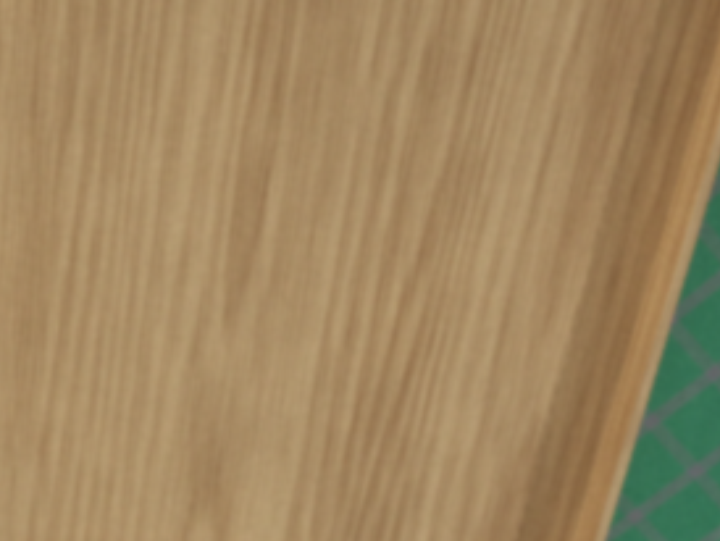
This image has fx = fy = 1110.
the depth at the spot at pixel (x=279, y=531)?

~24.3 cm.

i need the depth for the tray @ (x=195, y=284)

~22.7 cm.

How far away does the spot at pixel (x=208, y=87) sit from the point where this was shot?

~21.7 cm.

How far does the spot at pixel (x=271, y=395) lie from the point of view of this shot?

~23.4 cm.

